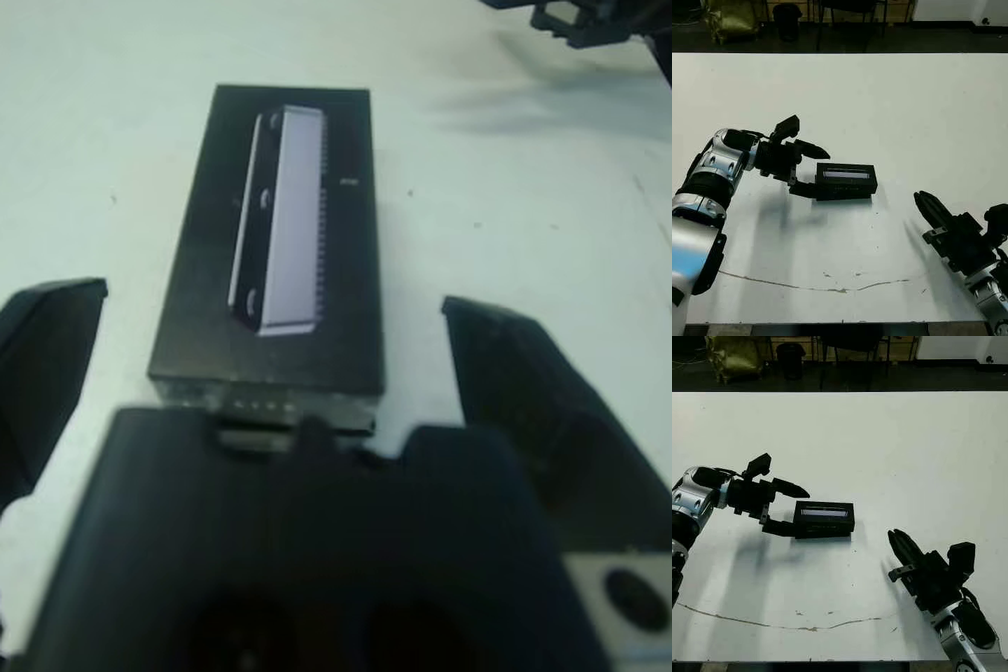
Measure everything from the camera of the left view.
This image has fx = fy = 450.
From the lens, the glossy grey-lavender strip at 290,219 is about 12.6 centimeters away.
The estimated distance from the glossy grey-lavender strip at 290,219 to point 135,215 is 8.4 centimeters.
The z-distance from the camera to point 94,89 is 19.9 centimeters.
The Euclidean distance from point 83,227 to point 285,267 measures 10.1 centimeters.
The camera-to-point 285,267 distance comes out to 11.7 centimeters.
